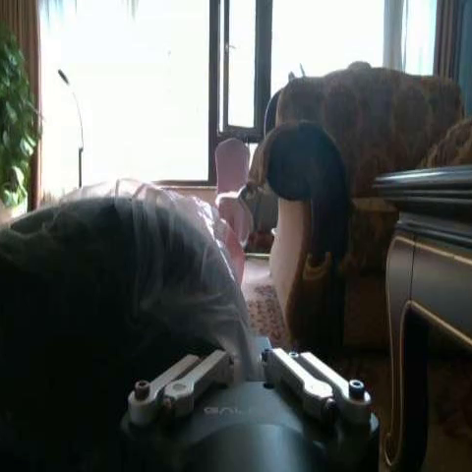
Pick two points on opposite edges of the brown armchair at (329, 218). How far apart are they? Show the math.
Physical span: about 119.7 cm
Endpoints: (291, 336), (379, 69)
Apparent span = sqrt((379 - 291)^2 + (336 - 69)^2) = 281 px
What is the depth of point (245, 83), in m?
3.736
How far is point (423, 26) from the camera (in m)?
3.408
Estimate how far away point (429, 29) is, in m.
3.373
